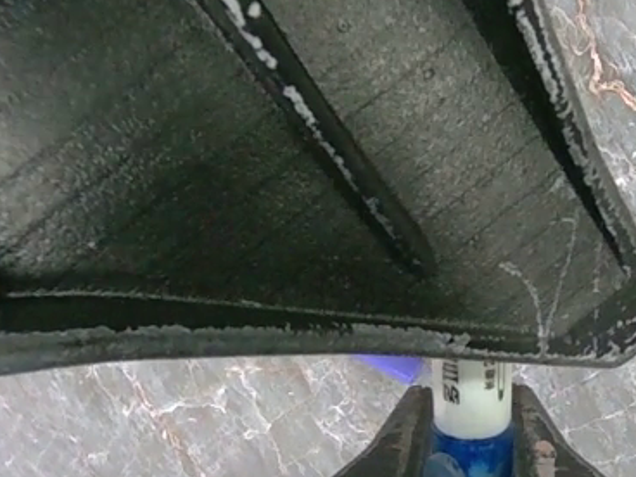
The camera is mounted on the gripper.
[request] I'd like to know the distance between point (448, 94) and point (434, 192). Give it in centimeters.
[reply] 1.1 centimeters
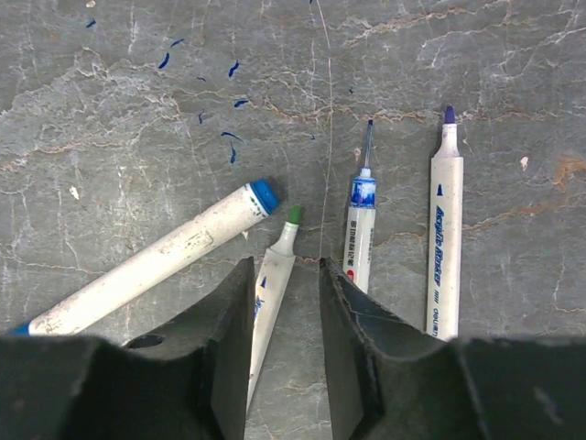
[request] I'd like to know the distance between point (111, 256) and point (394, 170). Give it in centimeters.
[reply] 12.5 centimeters
